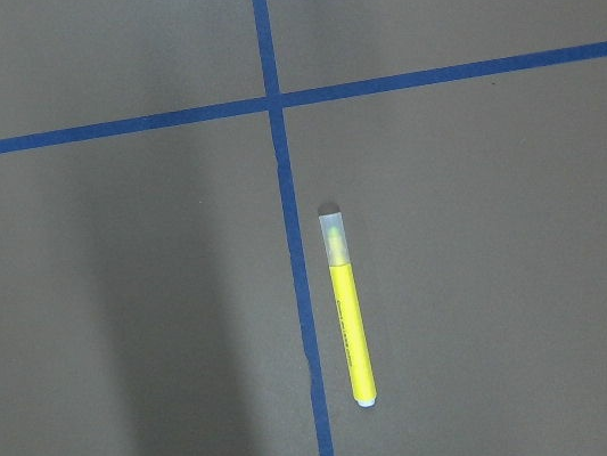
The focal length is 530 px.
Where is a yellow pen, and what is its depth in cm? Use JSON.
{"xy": [334, 230], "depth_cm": 36.6}
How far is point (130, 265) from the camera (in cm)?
38.1
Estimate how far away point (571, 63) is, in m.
0.36
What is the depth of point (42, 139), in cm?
38.5
